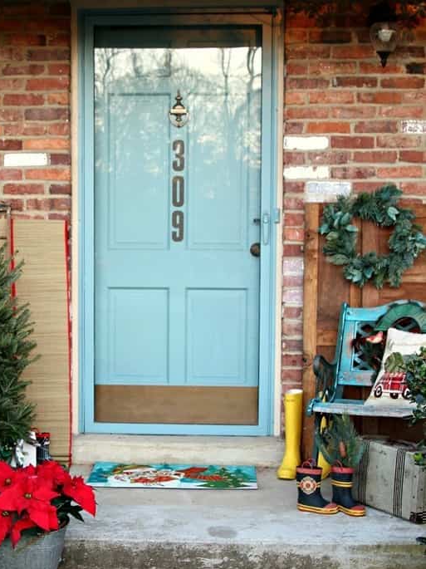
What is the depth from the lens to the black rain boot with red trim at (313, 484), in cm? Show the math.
Edges: (304, 461), (327, 514)
Physical size across the view ≈ 27.7 cm
Apparent size = sqrt((327 - 304)^2 + (514 - 461)^2) = 58 px
Focal length ≈ 880 px
Distance from the camera = focal length * physical size / apparent size = 880 * 27.7 / 58 = 420.3 cm
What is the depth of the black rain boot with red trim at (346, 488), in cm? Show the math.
Edges: (337, 466), (352, 516)
Physical size across the view ≈ 25.0 cm
Apparent size = sqrt((352 - 337)^2 + (516 - 466)^2) = 52 px
Distance from the camera = focal length * physical size / apparent size = 880 * 25.0 / 52 = 423.1 cm
